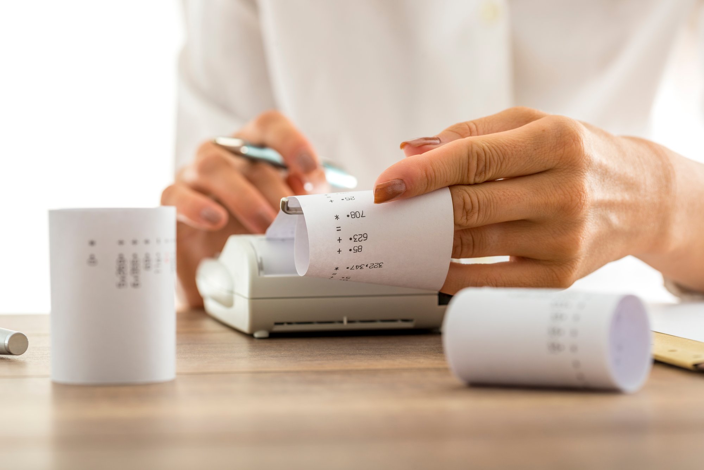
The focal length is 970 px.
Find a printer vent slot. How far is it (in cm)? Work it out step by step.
Pixel: (352, 322)
Opposite edges: (274, 324), (414, 321)
Span in pixels = √((414 - 274)² + (324 - 321)²) = 140 px
True span ≈ 5.5 cm
Distance from the camera = focal length · true span / span in pixels = 970 · 5.5 / 140 = 38.1 cm
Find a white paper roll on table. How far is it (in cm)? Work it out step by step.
Pixel: (548, 338)
Opposite edges: (442, 331), (649, 345)
Span in pixels = √((649 - 442)² + (345 - 331)²) = 207 px
True span ≈ 5.9 cm
Distance from the camera = focal length · true span / span in pixels = 970 · 5.9 / 207 = 27.6 cm
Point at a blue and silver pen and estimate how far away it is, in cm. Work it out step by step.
Pixel: (278, 162)
Opposite edges: (212, 140), (356, 182)
Span in pixels = √((356 - 212)² + (182 - 140)²) = 150 px
True span ≈ 7.6 cm
Distance from the camera = focal length · true span / span in pixels = 970 · 7.6 / 150 = 49.1 cm
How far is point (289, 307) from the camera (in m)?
0.370
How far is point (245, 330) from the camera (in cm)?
37.5
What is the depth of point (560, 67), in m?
0.563
